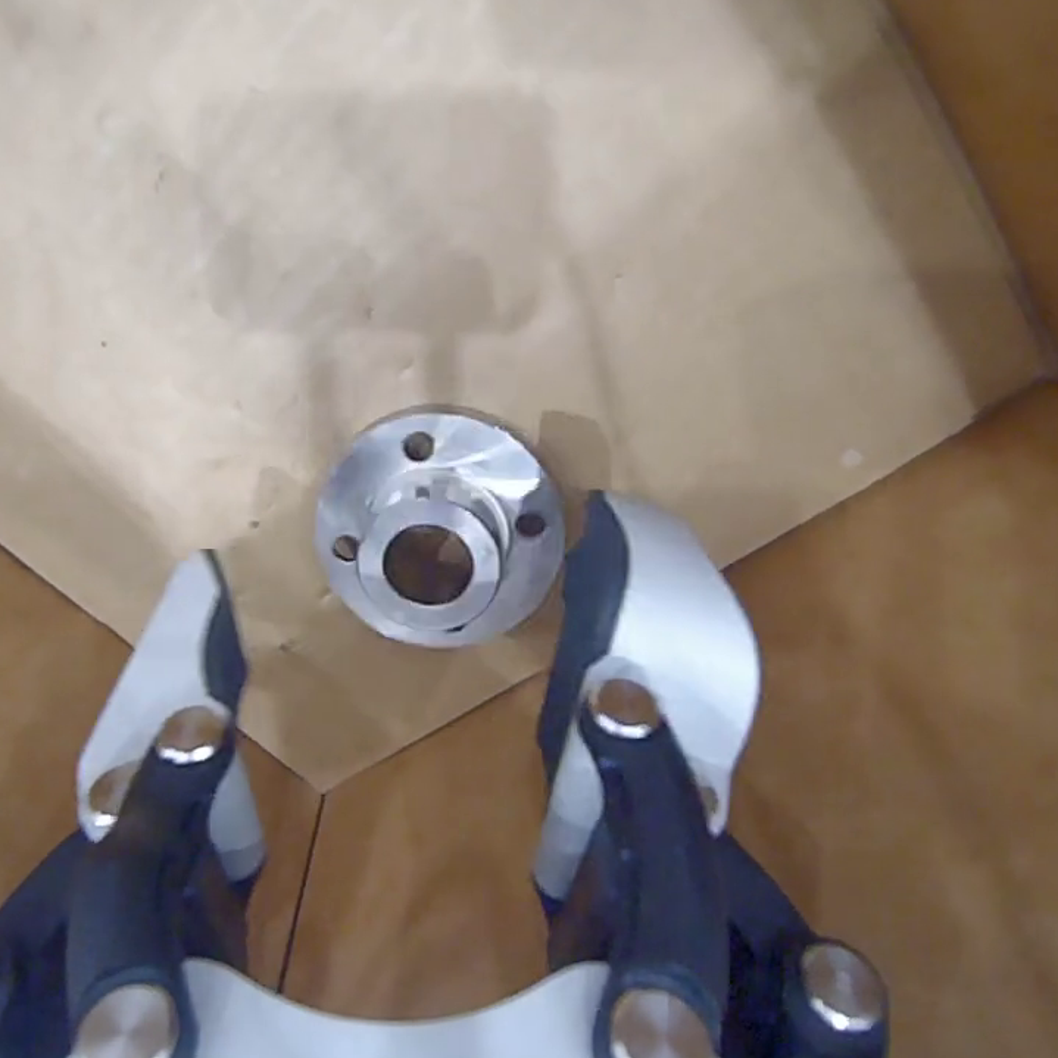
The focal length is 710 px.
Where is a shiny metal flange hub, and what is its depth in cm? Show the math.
Pixel: (439, 534)
Endpoints: (317, 529), (564, 529)
Apparent span = 564 − 317 = 247 px
Real span ≈ 5.4 cm
Distance from the camera = focal length × real span ÷ apparent span = 710 × 5.4 ÷ 247 = 15.5 cm
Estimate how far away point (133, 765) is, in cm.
8.6
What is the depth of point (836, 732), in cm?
12.0
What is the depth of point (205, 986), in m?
0.063
